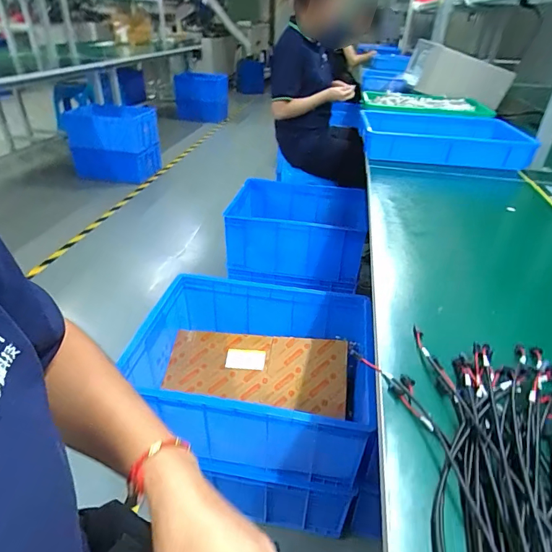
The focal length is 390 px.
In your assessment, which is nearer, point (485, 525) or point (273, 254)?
point (485, 525)

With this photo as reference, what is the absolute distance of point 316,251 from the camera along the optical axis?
55.32 inches

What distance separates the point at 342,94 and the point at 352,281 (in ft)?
3.049

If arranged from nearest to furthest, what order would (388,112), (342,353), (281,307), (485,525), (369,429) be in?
1. (485,525)
2. (369,429)
3. (342,353)
4. (281,307)
5. (388,112)

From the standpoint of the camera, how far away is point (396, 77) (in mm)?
2072

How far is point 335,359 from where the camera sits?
940 mm

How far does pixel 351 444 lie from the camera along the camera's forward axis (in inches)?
28.67

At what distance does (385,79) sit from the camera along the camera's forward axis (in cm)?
217.9

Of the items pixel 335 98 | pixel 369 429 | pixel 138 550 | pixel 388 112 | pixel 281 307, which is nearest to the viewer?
pixel 138 550

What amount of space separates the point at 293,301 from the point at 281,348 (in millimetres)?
131

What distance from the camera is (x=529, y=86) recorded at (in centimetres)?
215.1

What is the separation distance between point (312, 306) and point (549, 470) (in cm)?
72.3

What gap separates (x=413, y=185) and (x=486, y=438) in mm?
760

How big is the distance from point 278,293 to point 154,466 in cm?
76.0

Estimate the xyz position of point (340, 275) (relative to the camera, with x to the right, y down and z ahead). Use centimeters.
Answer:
(23.9, -0.3, 142.6)

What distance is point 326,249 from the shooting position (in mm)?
1384

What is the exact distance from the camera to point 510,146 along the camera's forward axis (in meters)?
0.981

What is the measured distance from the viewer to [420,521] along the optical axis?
12.00 inches

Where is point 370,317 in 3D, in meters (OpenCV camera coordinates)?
(0.252, 0.110, 1.028)

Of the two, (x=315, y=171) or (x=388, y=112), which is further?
(x=315, y=171)

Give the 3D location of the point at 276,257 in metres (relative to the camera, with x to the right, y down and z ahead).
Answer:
(0.001, -0.072, 1.471)

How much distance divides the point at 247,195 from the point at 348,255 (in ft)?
1.782

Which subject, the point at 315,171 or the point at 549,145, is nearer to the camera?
the point at 549,145
